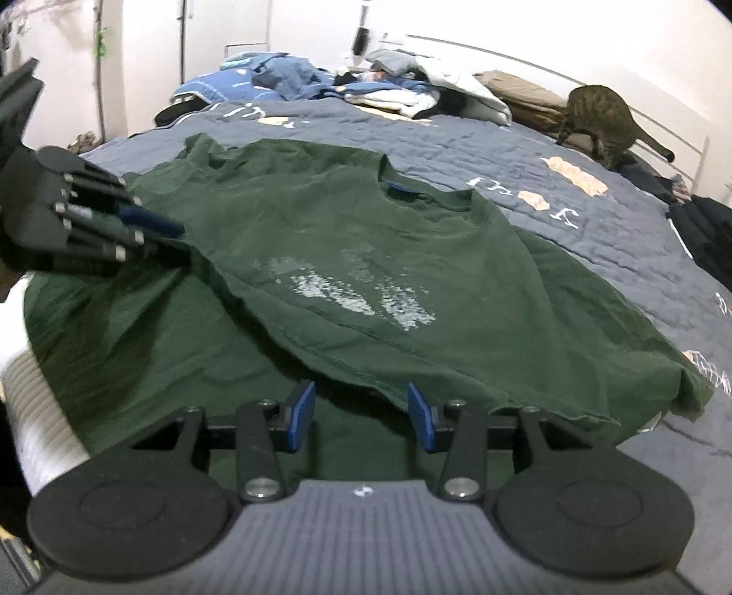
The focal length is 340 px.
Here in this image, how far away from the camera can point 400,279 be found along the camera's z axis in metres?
0.281

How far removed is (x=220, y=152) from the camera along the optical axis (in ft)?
1.343

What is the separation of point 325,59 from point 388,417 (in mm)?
2391

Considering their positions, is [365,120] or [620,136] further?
[620,136]

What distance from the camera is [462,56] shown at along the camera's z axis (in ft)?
4.522

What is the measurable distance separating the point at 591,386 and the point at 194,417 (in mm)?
245

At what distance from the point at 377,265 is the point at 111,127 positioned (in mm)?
2258

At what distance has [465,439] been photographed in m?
0.074

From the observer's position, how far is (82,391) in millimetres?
167

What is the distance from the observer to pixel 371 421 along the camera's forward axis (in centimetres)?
18.3

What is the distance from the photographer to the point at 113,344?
0.198 m

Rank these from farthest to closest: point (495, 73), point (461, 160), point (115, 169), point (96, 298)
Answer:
point (495, 73) > point (461, 160) > point (115, 169) > point (96, 298)

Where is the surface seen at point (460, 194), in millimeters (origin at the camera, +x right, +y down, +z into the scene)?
(126, -145, 408)

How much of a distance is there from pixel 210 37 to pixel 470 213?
226.7 centimetres

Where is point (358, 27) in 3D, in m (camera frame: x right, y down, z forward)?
(-0.025, -1.733, 1.576)

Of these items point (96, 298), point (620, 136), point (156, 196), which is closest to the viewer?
point (96, 298)

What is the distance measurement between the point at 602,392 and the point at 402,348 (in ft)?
0.501

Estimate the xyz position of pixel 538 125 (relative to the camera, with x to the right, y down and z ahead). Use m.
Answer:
(0.734, -0.763, 1.136)

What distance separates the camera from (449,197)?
1.362ft

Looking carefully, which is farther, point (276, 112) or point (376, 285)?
point (276, 112)

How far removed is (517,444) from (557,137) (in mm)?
1482

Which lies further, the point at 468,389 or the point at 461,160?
the point at 461,160

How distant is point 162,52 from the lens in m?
1.311
